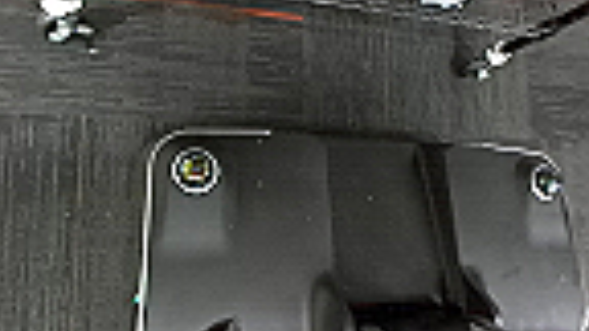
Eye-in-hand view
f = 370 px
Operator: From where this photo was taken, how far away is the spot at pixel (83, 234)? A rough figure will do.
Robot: 61 cm
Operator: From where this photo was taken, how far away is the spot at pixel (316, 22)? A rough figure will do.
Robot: 81 cm
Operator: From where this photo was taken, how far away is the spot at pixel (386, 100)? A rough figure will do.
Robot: 84 cm
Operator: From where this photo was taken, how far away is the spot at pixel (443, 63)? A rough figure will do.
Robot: 90 cm
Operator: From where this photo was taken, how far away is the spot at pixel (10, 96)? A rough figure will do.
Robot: 61 cm
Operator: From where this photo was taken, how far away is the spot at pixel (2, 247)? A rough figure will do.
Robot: 57 cm
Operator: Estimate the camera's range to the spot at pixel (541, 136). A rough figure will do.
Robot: 97 cm
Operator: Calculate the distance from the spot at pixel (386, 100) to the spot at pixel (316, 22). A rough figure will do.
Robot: 23 cm
